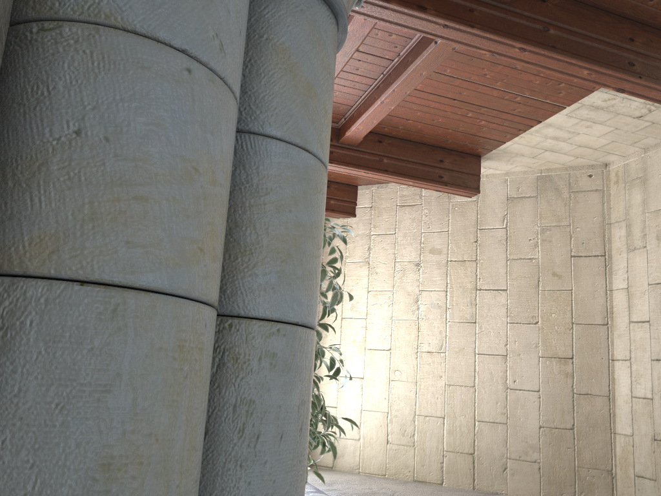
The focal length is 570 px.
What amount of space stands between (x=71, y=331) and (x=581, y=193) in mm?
6141

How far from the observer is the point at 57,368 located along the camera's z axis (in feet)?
1.50

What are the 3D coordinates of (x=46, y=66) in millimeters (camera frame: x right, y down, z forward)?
(-248, -182, 500)

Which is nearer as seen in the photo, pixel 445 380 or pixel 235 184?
pixel 235 184

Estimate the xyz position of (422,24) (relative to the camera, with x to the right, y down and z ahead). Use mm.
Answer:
(504, -1369, 3136)

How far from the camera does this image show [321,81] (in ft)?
2.62

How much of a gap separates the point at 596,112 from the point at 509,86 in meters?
0.90

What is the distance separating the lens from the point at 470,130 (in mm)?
5261

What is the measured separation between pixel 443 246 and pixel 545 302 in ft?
4.06

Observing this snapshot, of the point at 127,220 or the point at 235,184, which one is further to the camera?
the point at 235,184

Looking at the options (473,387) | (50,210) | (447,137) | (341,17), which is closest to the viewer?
(50,210)

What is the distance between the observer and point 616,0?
3427 mm

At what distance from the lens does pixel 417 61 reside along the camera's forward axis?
3.90 metres

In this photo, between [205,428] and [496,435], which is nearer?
[205,428]

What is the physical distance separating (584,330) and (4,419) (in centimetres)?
586

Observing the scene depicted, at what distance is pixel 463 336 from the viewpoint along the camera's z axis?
609 centimetres

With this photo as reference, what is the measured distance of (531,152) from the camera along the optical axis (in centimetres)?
569

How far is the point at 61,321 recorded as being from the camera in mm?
464

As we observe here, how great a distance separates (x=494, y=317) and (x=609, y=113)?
7.35 feet

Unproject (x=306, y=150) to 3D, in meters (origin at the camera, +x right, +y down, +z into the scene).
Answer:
(-0.03, -0.17, 0.77)

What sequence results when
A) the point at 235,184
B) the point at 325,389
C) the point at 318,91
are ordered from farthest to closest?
the point at 325,389, the point at 318,91, the point at 235,184

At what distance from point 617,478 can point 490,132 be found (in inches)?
133

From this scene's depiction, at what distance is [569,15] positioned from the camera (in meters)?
3.40
